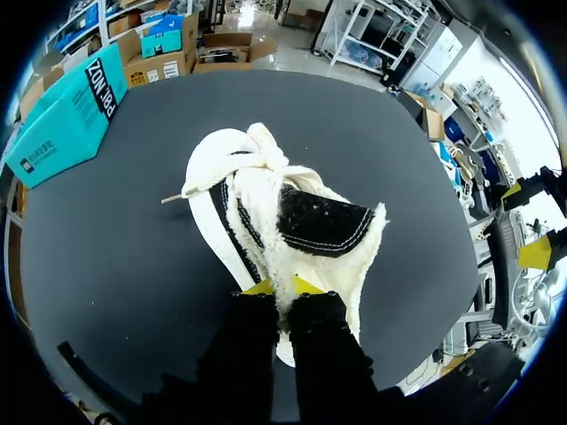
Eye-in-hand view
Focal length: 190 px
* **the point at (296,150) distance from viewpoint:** 27.6 cm
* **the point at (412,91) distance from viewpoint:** 257.3 cm
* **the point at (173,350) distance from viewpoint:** 13.5 cm
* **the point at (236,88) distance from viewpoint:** 31.8 cm
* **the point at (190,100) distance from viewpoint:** 28.0 cm
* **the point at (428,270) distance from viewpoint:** 24.4 cm
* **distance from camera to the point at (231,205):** 12.8 cm
